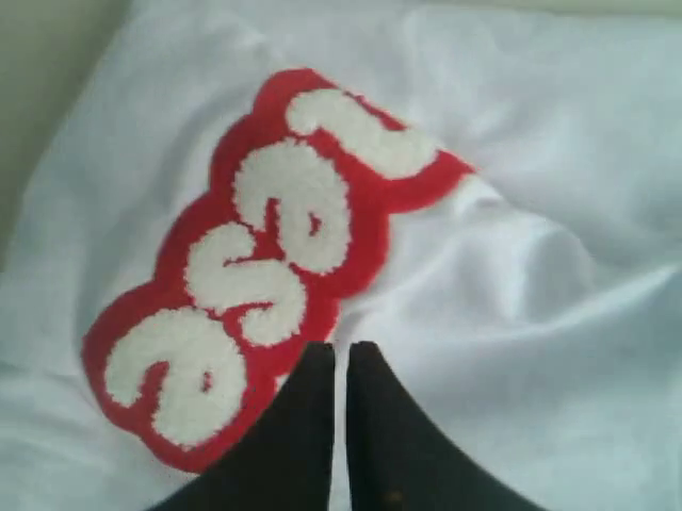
Judging from the image, how far is point (195,162) from point (104,180) (m)?

0.040 metres

What depth would a depth sensor at the camera report for point (628,203) (m)?

0.179 metres

From the camera's point of view, how much farther is the cloth seen at (554,267) than point (420,439) (m)?

0.104 metres

From the camera, how far is point (71,146) (m)?

0.226 metres

Would point (359,326) be farther from the viewpoint than point (104,180)?

no

the depth at point (195,162) (m)?

0.215 metres

